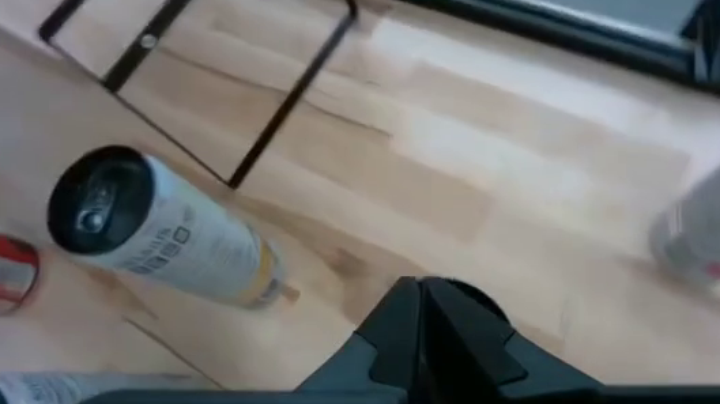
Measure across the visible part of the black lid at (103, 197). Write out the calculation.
Physical size ≈ 5.2 cm
Edges: (59, 243), (143, 158)
Size in pixels = √((143 - 59)² + (243 - 158)²) = 120 px
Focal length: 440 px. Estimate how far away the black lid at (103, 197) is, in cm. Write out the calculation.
Depth = focal length · physical size / size in pixels = 440 · 5.2 / 120 = 19.1 cm
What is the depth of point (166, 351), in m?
0.333
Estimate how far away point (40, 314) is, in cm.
36.1
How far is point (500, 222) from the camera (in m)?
0.322
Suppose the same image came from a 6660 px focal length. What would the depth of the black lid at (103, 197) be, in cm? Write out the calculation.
Depth = focal length · physical size / size in pixels = 6660 · 5.2 / 120 = 288.6 cm
